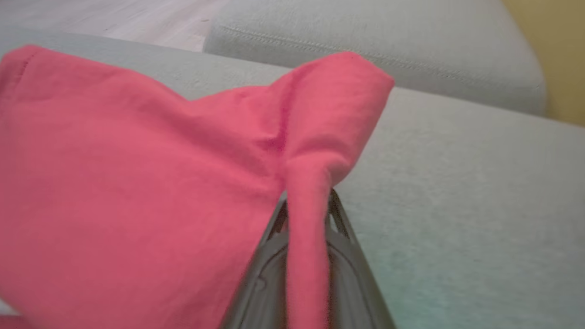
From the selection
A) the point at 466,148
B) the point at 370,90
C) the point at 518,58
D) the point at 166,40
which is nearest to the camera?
the point at 370,90

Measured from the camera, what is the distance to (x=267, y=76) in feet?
0.92

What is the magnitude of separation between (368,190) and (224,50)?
1.225 ft

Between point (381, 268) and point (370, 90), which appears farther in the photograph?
point (381, 268)

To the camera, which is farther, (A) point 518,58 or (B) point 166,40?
(B) point 166,40

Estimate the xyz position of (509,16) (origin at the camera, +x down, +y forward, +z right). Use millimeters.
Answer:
(-288, 536, 419)

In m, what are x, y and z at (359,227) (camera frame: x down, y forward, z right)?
(0.034, 0.155, 0.037)

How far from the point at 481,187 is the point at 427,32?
1.088 ft

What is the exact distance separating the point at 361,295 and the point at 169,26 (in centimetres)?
138.8

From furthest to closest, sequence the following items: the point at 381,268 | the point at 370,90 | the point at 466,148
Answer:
1. the point at 466,148
2. the point at 381,268
3. the point at 370,90

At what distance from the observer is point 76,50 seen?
0.29 meters

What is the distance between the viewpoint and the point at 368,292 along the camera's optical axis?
0.204 ft

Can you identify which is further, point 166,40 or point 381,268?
point 166,40

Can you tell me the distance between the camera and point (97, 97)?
0.15 m

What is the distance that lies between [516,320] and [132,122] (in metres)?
0.20

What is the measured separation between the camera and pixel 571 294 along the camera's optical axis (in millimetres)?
137

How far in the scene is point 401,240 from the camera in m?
0.15

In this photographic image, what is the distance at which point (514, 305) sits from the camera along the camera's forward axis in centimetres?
13.1

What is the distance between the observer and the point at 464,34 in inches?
17.00

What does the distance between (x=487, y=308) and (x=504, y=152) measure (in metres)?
0.14

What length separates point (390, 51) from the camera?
1.342ft

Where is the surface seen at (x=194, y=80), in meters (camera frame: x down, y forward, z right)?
(-0.074, 0.262, -0.087)

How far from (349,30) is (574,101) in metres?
0.36
